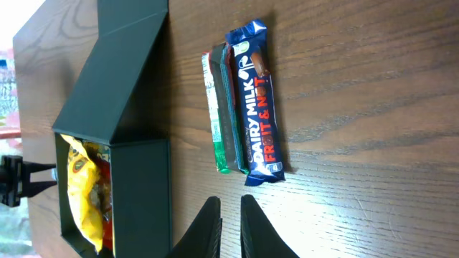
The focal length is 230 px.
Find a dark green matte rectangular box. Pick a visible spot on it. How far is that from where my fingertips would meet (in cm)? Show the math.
Where the fingertips would meet: at (226, 213), depth ≈ 9.5 cm
Dark green matte rectangular box: at (93, 119), depth ≈ 29.4 cm
Ahead = object depth - fingertip depth = 29.4 - 9.5 = 19.9 cm
Right of the fingertips ≈ -17.0 cm
Down from the fingertips ≈ -4.6 cm
Distance = √(ahead² + right² + down²) = √(19.9² + (-17.0)² + (-4.6)²) = 26.6 cm
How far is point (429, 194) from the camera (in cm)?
15.0
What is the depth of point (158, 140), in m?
0.300
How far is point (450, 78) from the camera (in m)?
0.140
